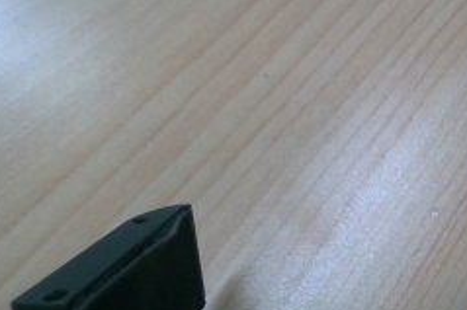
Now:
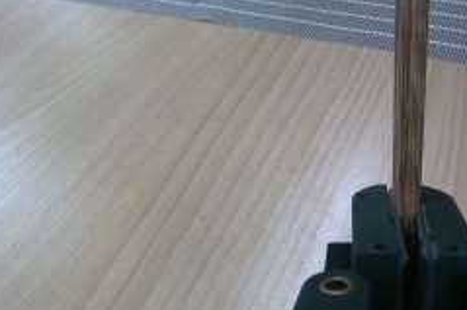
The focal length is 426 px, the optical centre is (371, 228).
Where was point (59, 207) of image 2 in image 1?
[96, 25]
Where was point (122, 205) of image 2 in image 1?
[171, 40]
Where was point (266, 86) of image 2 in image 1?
out of view
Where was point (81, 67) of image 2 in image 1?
out of view
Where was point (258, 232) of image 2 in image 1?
[333, 109]
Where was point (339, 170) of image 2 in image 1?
[447, 59]
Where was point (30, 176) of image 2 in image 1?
out of view
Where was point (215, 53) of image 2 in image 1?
out of view
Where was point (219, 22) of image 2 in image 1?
out of view
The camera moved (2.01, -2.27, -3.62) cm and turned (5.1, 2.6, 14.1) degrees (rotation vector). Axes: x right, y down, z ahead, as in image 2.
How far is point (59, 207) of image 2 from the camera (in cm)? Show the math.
In image 1: (96, 25)
Lens distortion: small
Without the rotation = (96, 25) rotated by (-5.1, -2.6, -14.1) degrees = (40, 138)
Parallax in y = 138 − 207 = -69 px
Pixels from centre = 138 − 228 = -90 px
Depth = (focal length × move down − pixels from centre × move ahead) ÷ parallax = (426 × (-2.27) − (-90) × (-3.62)) ÷ (-69) = (-967.02 − 325.8) ÷ (-69) = -1292.82 ÷ (-69) = 18.7 cm
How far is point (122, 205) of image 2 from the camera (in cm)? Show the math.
In image 1: (171, 40)
Lens distortion: small
Without the rotation = (171, 40) rotated by (-5.1, -2.6, -14.1) degrees = (118, 135)
Parallax in y = 135 − 205 = -70 px
Pixels from centre = 135 − 228 = -93 px
Depth = (focal length × move down − pixels from centre × move ahead) ÷ parallax = (426 × (-2.27) − (-93) × (-3.62)) ÷ (-70) = (-967.02 − 336.66) ÷ (-70) = -1303.68 ÷ (-70) = 18.6 cm
